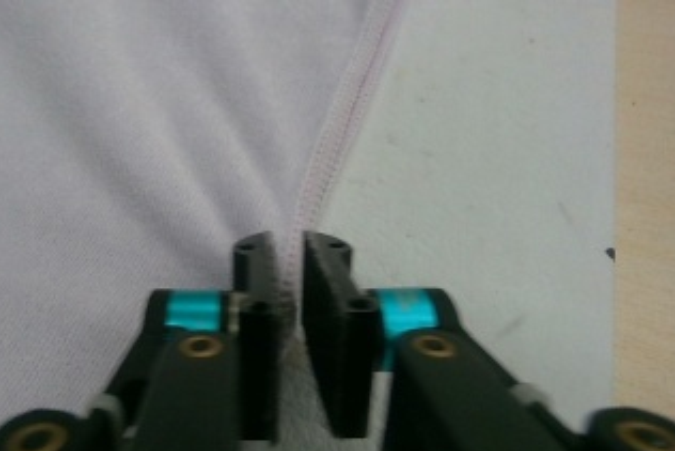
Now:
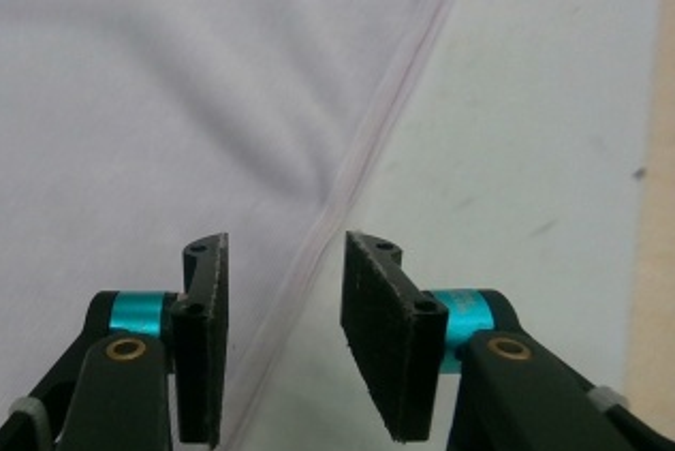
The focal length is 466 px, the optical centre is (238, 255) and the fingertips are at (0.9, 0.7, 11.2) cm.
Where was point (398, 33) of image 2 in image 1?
[341, 58]
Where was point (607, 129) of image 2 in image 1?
[573, 194]
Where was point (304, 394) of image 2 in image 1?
out of view
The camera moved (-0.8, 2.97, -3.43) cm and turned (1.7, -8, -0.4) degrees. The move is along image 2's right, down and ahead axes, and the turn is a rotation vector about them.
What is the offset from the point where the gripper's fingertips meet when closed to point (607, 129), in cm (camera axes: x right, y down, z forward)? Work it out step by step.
In image 1: (573, 194)
Lens distortion: small
Without the rotation = (573, 194) rotated by (-1.7, 8, 0.4) degrees = (682, 204)
Parallax in x = 682 - 607 = 75 px
Pixels from centre = 682 - 238 = 444 px
Depth = (focal length · move right - pixels from centre · move ahead) / parallax = (466 · (-0.8) - 444 · (-3.43)) / 75 = (-372.8 - (-1522.92)) / 75 = 1150.12 / 75 = 15.3 cm
Right of the camera ≈ 12.3 cm
Down from the camera ≈ -4.2 cm
From the fingertips = (right, down, depth) - fingertips = (12.3, -4.2, 15.3) - (0.9, 0.7, 11.2) = (11.4, -4.9, 4.1) cm
Between the fingers? no
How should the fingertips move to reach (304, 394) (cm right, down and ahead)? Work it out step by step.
In image 1: out of view, so can't triangulate
Depth ≈ 12.1 cm
Right of the camera = (x - centre x) · depth / focal length = (304 - 238) · 12.1 / 466 = 1.7 cm
Down from the camera = (y - centre y) · depth / focal length = (394 - 255) · 12.1 / 466 = 3.6 cm
From the fingertips = (right, down, depth) - fingertips = (1.7, 3.6, 12.1) - (0.9, 0.7, 11.2) = (0.8, 2.9, 0.9) cm
Between the fingers? no
